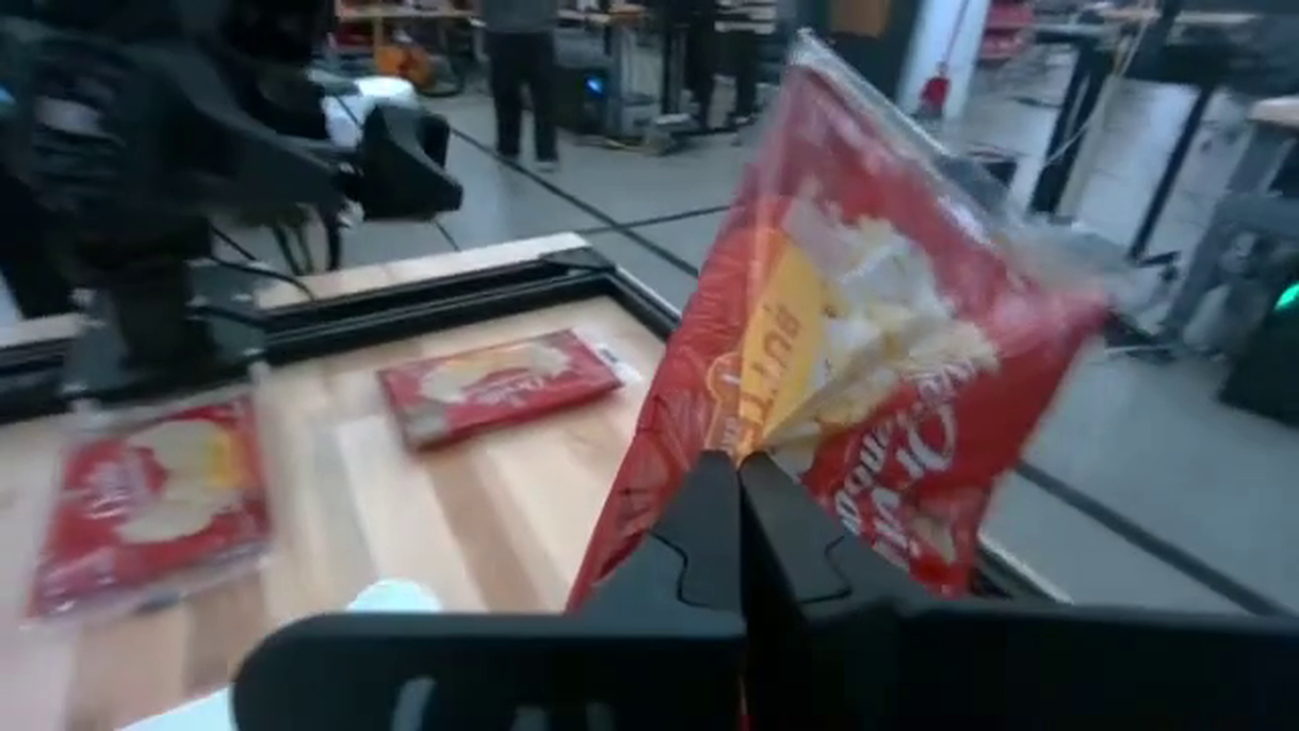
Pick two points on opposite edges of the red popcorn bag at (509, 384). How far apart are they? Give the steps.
True size ≈ 18.0 cm
Edges: (392, 410), (618, 360)
Apparent size = √((618 - 392)² + (410 - 360)²) = 231 px
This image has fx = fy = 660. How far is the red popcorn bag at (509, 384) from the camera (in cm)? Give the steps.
Distance = focal length × true size / apparent size = 660 × 18.0 / 231 = 51.4 cm
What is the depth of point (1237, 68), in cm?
238.0
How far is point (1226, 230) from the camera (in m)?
2.37
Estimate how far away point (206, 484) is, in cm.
38.8
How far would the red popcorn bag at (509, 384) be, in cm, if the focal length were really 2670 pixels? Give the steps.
Distance = focal length × true size / apparent size = 2670 × 18.0 / 231 = 208.1 cm
